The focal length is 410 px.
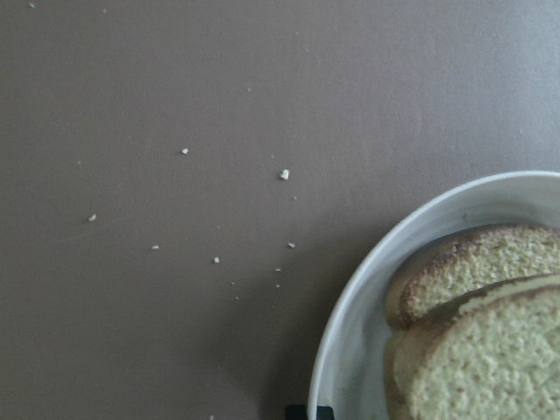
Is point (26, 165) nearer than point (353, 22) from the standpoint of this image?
Yes

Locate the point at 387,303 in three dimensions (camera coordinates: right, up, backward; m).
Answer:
(0.042, -0.036, -0.160)

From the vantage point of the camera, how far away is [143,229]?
0.15 metres

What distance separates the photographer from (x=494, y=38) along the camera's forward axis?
0.19 metres

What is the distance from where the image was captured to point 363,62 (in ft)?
0.56

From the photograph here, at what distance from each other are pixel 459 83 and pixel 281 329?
133 millimetres

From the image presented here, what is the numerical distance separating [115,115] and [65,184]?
0.03 meters

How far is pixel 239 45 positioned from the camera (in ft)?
0.53

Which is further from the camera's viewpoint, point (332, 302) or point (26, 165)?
point (332, 302)

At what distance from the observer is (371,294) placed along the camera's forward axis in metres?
0.16

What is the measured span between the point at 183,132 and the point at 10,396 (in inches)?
4.44

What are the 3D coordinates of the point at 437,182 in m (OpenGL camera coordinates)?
(0.070, 0.013, -0.180)

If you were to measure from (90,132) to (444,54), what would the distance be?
15.2 centimetres

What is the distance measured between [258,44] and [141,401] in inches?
5.71

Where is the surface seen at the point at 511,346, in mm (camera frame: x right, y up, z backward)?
(77, -45, -135)

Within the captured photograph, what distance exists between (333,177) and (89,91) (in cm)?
9.9

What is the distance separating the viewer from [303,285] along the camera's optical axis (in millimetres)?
166

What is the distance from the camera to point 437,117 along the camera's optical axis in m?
0.18

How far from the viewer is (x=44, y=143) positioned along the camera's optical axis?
145 mm

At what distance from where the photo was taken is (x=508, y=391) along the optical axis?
134 mm

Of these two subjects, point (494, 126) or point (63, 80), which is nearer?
point (63, 80)
